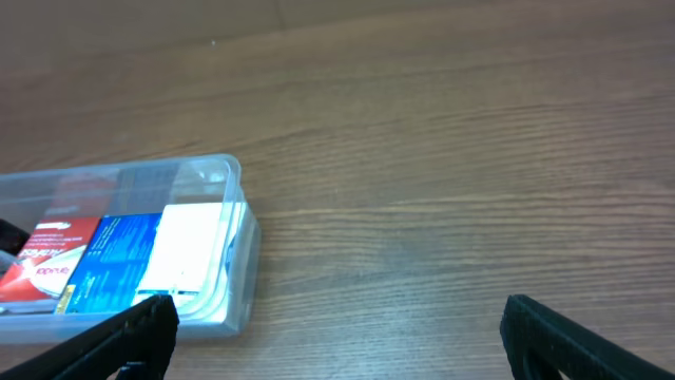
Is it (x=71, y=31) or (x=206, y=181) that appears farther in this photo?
(x=71, y=31)

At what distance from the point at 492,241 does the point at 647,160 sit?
0.184 metres

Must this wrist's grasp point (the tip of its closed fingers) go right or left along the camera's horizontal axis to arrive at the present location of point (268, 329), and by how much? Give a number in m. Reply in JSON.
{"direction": "left", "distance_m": 0.057}

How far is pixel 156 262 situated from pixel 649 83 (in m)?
0.560

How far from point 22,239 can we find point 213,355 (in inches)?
9.72

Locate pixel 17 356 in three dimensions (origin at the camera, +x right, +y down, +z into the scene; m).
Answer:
(-0.293, 0.155, 0.314)

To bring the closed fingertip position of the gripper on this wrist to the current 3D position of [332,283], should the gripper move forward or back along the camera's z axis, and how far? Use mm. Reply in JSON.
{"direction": "forward", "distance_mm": 216}

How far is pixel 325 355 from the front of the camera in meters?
0.276

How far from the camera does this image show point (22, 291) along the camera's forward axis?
1.017ft

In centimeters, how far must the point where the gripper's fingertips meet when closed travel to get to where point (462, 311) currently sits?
22.3

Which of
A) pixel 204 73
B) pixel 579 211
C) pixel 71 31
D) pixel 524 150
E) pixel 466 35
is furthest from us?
pixel 71 31

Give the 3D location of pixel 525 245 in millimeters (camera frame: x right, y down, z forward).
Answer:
(171, 51, 305)

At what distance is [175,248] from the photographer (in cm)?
30.0

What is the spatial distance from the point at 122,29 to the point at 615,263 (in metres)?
0.756

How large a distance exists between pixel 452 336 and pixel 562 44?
1.376 feet

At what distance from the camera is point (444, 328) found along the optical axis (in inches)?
10.80

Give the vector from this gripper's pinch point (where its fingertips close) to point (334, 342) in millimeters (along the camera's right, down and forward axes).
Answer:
(1, 92, 186)

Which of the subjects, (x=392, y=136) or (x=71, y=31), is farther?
(x=71, y=31)

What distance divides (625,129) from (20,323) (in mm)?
588

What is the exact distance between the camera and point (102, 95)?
0.548 m

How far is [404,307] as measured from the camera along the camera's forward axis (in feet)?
0.948

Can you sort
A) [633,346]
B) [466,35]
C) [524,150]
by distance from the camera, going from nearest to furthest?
[633,346] < [524,150] < [466,35]

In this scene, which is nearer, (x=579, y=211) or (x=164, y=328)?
(x=164, y=328)

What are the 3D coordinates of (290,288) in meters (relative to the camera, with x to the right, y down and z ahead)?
(-0.040, 0.092, 0.314)

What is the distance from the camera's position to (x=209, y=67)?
1.806ft

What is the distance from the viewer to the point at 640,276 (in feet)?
0.904

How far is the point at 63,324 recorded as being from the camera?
0.891 feet
